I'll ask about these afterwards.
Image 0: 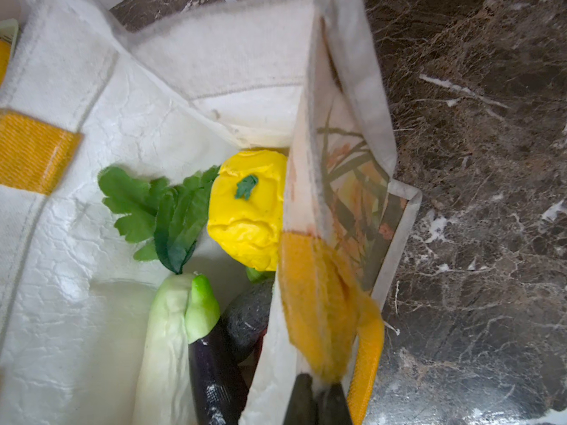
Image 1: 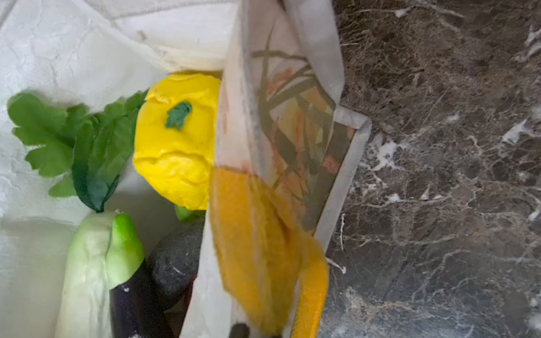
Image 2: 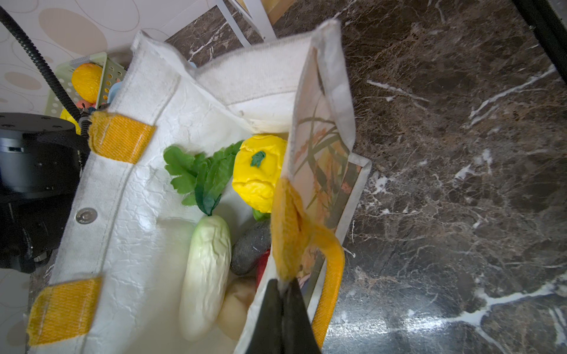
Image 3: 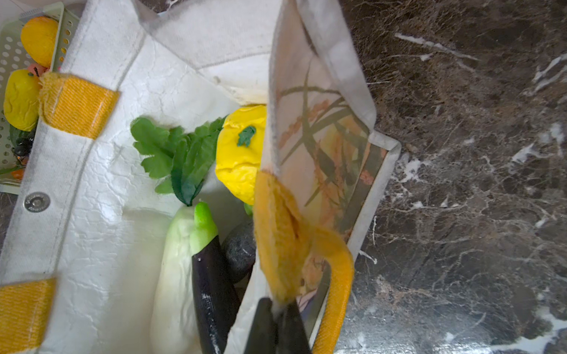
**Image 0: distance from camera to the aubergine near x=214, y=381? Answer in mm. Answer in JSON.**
{"answer_mm": 195}

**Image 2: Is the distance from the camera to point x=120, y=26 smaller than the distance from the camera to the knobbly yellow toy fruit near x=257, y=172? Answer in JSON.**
{"answer": false}

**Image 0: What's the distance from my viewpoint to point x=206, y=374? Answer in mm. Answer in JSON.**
{"answer_mm": 195}

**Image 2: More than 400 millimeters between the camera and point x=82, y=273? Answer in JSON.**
{"answer": false}

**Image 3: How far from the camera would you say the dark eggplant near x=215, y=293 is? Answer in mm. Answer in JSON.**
{"answer_mm": 203}

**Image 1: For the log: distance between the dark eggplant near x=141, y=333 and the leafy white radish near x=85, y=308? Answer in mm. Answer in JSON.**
{"answer_mm": 44}

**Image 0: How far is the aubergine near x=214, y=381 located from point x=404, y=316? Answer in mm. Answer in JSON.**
{"answer_mm": 164}

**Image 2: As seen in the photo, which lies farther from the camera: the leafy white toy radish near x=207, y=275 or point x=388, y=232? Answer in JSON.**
{"answer": "point x=388, y=232"}

